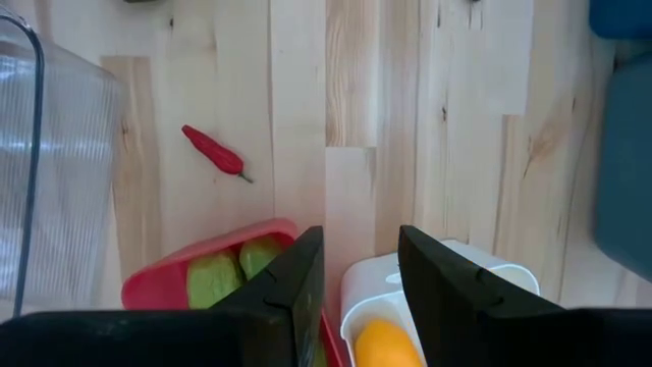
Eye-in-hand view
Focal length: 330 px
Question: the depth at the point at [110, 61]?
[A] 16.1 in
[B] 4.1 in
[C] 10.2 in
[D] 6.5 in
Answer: [C]

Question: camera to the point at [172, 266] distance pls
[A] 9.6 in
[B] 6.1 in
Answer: [A]

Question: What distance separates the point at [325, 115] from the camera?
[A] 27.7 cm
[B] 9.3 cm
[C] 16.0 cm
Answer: [A]

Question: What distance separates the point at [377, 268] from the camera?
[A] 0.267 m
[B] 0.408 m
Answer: [A]

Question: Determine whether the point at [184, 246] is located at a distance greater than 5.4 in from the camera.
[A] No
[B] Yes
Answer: [B]

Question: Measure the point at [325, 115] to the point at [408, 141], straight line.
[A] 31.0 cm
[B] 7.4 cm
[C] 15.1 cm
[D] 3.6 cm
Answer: [B]

